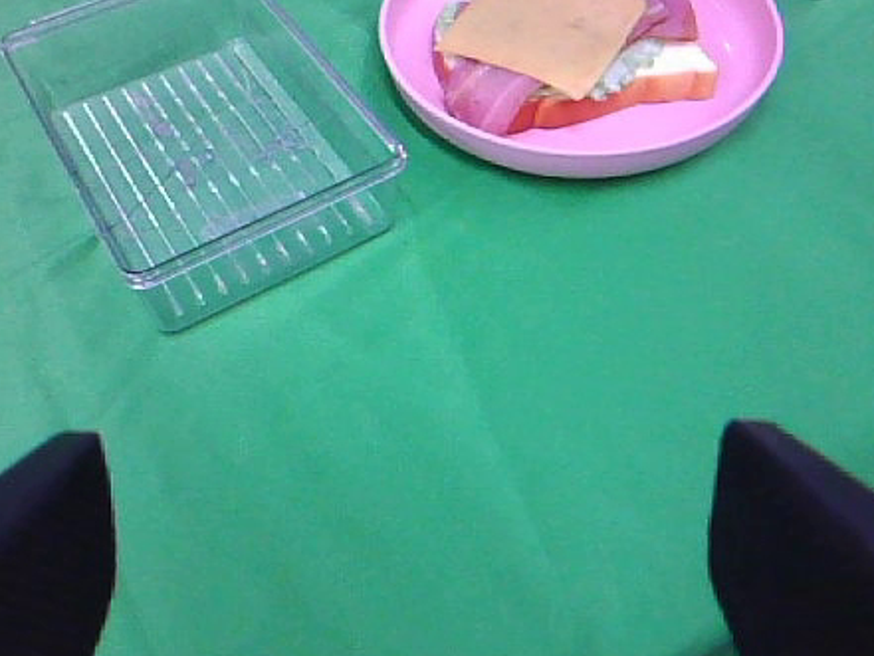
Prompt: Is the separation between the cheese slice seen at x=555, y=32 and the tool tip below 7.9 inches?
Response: no

